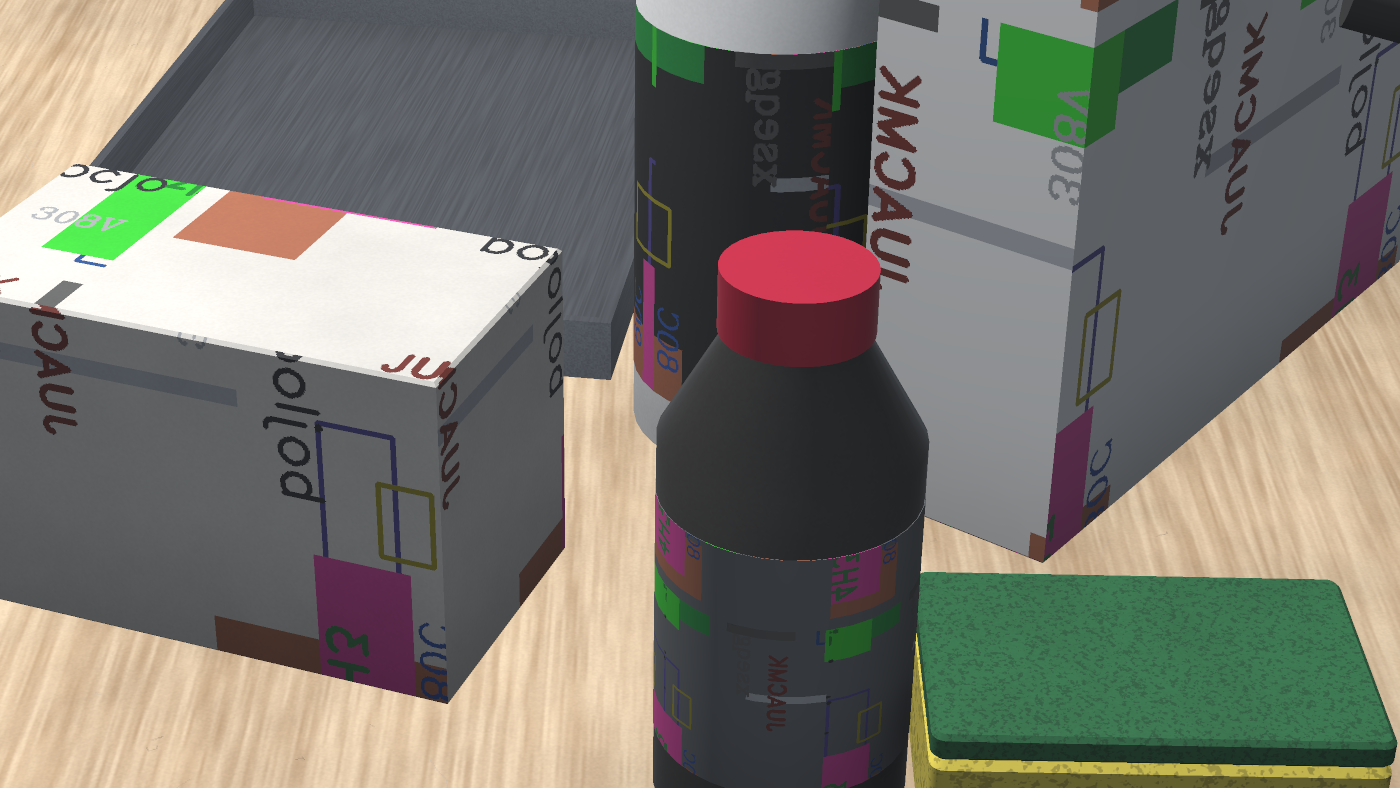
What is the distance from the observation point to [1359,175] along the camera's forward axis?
69.6cm

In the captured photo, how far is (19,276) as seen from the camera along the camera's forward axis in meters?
0.551

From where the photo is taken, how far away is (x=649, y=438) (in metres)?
0.652

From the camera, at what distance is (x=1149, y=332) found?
61.2 cm

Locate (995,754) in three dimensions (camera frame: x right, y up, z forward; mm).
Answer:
(56, -69, 493)

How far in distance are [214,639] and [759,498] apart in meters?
0.155

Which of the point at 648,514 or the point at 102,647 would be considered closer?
the point at 102,647

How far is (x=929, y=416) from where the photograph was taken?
23.92 inches

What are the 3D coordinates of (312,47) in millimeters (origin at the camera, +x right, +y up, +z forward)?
(-130, 116, 867)

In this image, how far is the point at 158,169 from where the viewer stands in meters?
0.780

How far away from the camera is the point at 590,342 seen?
0.673 metres

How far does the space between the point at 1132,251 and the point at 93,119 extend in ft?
1.231

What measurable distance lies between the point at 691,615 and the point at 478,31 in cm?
43.1

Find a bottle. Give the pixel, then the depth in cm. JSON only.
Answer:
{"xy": [788, 533], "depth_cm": 47.4}

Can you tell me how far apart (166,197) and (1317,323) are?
314mm

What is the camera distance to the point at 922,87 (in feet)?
1.875

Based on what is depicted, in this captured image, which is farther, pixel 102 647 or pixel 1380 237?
pixel 1380 237

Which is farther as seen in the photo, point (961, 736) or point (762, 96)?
point (762, 96)
